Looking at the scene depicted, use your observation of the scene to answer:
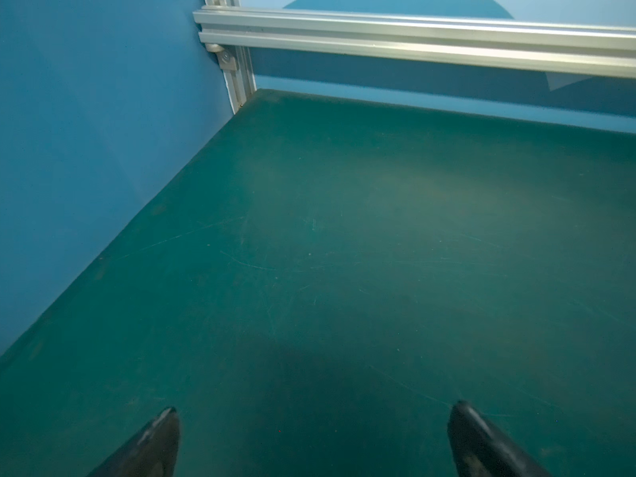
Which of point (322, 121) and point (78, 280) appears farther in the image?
point (322, 121)

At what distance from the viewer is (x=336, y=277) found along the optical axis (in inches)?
8.19

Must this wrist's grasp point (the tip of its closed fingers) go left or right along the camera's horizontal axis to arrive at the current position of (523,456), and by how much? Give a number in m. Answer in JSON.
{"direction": "right", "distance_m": 0.074}

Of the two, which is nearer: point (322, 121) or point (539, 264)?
point (539, 264)

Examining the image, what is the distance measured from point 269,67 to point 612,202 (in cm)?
41.5

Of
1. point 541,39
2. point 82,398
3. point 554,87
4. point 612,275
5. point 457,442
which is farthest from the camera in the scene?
point 554,87

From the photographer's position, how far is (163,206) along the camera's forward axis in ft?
0.876

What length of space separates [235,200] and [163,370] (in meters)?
0.155

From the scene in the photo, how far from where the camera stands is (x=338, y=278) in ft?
0.680

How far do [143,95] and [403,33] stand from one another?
0.924 feet

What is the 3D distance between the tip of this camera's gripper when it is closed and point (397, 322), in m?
0.111

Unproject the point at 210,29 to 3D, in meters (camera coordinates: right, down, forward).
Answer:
(-0.131, -0.236, 0.346)

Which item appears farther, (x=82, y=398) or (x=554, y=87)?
(x=554, y=87)

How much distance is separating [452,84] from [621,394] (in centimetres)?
32.1

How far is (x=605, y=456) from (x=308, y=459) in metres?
0.159

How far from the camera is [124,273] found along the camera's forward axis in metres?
0.216

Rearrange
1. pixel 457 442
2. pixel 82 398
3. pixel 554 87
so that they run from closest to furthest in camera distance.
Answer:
pixel 457 442
pixel 82 398
pixel 554 87

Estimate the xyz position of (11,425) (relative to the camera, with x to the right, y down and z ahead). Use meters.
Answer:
(-0.185, 0.105, 0.147)

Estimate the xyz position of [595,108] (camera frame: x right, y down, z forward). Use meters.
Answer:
(0.313, -0.136, 0.320)

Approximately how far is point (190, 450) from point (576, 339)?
25.1 centimetres

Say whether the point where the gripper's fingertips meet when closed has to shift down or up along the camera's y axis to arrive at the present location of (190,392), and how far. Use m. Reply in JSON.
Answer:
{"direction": "down", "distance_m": 0.031}

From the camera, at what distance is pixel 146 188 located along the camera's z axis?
0.982 ft

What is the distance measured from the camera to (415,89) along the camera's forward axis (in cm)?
35.9

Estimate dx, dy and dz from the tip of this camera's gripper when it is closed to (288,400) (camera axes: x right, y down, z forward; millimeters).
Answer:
(-16, 33, 65)

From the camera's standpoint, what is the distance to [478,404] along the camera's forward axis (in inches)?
5.96

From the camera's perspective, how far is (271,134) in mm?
344

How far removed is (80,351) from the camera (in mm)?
175
